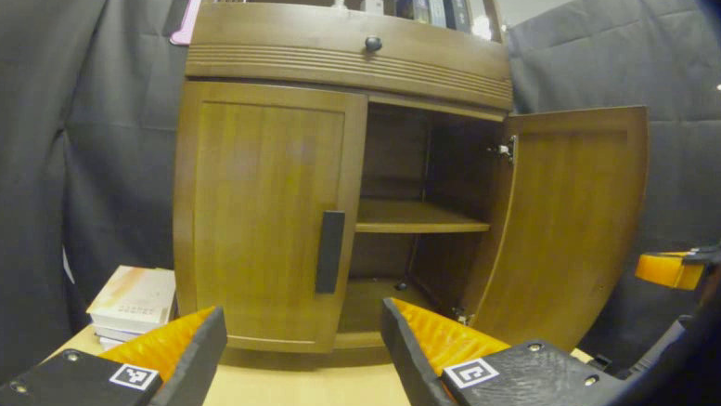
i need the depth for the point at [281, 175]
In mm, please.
441 millimeters.

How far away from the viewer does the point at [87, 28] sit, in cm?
52.7 centimeters.

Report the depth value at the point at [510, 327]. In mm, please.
473 millimeters.

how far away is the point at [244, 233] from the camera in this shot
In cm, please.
44.9 centimeters.

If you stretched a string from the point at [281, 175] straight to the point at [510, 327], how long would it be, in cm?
53.8 centimeters.

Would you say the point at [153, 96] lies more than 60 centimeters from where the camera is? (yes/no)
Yes.

